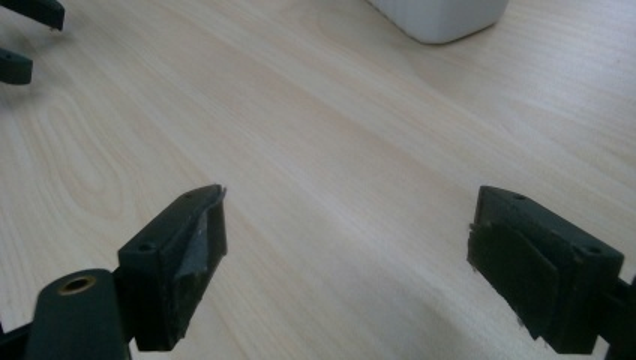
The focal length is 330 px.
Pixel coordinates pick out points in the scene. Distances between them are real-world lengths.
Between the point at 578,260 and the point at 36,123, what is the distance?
31.0 cm

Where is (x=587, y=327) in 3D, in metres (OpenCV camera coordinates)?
(0.055, 0.030, 0.066)

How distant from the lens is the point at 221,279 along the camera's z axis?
5.92 inches

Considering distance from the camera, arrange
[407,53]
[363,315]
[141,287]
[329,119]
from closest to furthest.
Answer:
[141,287] < [363,315] < [329,119] < [407,53]

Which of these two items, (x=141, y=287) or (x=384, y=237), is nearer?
(x=141, y=287)

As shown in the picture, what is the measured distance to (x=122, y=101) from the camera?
23.4cm

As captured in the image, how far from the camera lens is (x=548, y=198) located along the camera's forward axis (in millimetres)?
148

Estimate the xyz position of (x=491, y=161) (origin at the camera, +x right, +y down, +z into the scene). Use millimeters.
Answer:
(87, -9, 163)

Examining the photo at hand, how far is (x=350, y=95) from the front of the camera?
201 mm

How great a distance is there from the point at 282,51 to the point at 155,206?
0.450 ft

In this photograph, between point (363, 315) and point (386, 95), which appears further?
point (386, 95)

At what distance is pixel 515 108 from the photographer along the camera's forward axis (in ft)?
0.58

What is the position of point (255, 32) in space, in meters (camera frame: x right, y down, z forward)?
(-0.048, -0.115, 0.254)

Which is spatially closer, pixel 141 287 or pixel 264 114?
pixel 141 287

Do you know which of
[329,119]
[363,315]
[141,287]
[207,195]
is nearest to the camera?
[141,287]

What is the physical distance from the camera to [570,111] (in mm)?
171

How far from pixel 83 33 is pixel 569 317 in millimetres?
384

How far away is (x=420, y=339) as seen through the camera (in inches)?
4.94

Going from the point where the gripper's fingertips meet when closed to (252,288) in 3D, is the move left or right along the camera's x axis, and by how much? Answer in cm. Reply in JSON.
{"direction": "left", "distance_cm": 3.8}

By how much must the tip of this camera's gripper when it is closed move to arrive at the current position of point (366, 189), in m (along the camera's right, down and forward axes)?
(0.016, -0.001, 0.052)

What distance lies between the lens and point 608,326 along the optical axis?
6.2 centimetres

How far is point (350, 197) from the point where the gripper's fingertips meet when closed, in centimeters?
5.2

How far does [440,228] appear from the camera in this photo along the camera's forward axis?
148mm

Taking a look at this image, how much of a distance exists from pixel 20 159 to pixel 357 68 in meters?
0.23

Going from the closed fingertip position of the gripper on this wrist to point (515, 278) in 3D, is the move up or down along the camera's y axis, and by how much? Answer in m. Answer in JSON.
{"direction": "down", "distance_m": 0.017}

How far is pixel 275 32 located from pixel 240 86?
60mm

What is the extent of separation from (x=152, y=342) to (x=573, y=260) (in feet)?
0.28
